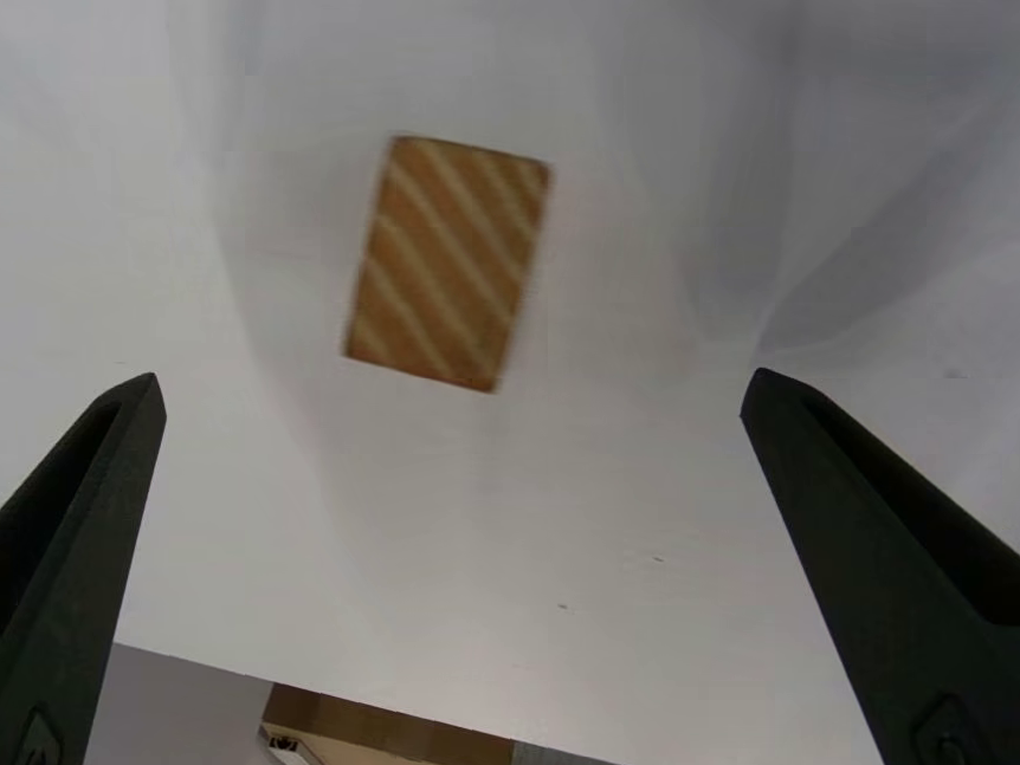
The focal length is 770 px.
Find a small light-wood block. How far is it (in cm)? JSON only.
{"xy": [462, 193], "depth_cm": 11.5}
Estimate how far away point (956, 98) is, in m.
0.093
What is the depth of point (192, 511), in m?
0.239
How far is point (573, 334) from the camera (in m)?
0.140
